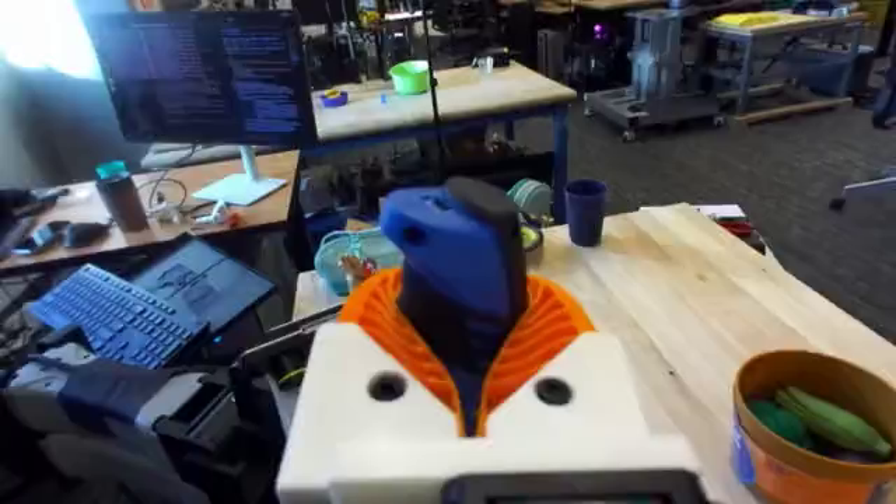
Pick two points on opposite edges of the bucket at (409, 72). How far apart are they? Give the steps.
True span ≈ 17.0 cm
Edge pixels: (393, 79), (428, 76)
Span in pixels = √((428 − 393)² + (79 − 76)²) = 35 px
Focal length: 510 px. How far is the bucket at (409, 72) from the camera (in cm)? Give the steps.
Depth = focal length × true span ÷ span in pixels = 510 × 17.0 ÷ 35 = 247.7 cm
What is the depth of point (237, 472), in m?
0.354
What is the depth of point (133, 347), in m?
0.816
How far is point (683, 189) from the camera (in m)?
2.971
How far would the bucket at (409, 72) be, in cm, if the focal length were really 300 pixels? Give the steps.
Depth = focal length × true span ÷ span in pixels = 300 × 17.0 ÷ 35 = 145.7 cm
